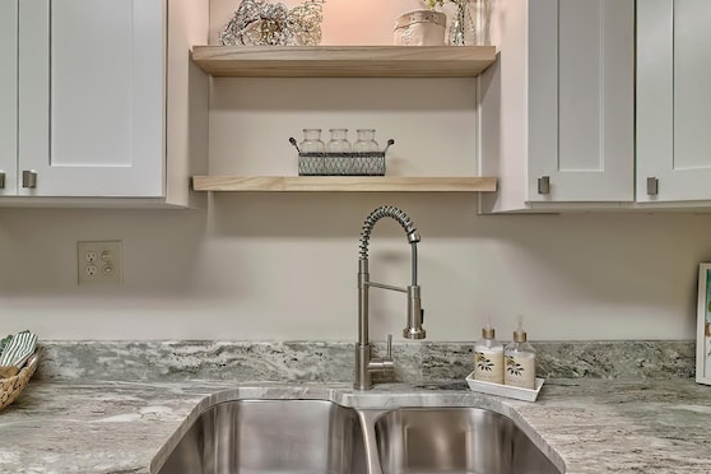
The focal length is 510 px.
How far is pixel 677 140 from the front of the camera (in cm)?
113

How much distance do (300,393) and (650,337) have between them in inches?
41.2

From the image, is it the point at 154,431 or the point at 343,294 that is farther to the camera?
the point at 343,294

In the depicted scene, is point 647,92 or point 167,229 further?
point 167,229

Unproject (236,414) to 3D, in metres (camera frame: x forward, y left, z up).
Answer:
(1.38, 0.33, -0.49)

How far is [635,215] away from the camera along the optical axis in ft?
4.92

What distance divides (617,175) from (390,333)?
733 millimetres

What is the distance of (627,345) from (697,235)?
1.29 feet

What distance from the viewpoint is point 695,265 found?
1.50m

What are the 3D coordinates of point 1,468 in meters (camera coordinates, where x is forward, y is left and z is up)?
(0.93, 0.65, -0.42)

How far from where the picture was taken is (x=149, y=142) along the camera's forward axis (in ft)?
3.85

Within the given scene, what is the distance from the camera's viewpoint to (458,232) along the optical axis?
1498 millimetres

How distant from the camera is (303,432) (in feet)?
4.47

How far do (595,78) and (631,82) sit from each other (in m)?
0.08

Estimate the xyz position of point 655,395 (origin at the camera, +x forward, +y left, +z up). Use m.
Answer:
(1.34, -0.80, -0.42)

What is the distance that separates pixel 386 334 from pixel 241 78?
2.84 ft

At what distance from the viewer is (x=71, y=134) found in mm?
1176

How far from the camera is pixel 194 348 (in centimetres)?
147

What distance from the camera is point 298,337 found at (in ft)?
4.90

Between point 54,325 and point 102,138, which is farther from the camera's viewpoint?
point 54,325

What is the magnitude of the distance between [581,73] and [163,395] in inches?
51.8
